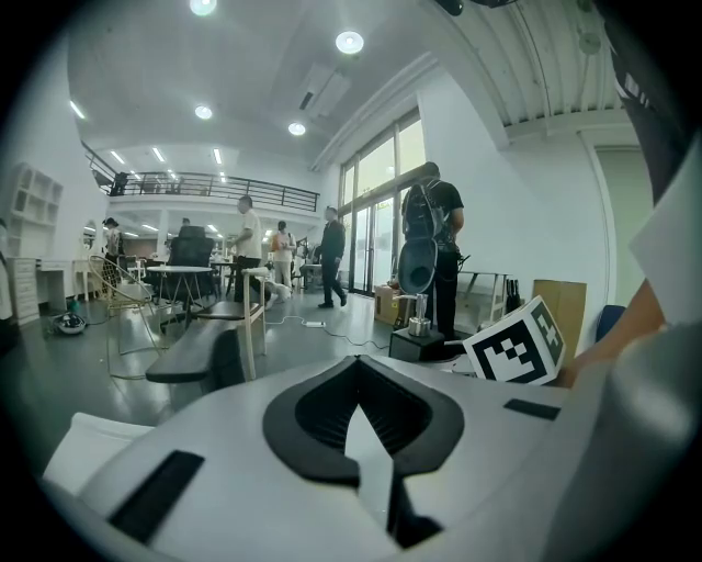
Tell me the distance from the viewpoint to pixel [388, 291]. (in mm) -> 2147 mm.
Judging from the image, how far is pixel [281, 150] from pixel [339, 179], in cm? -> 229.2 cm.
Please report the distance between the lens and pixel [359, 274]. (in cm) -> 448.5 cm.
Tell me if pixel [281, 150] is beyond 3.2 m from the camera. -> Yes.
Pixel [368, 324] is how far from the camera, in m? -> 2.106 m.
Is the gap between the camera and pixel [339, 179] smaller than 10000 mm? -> Yes.
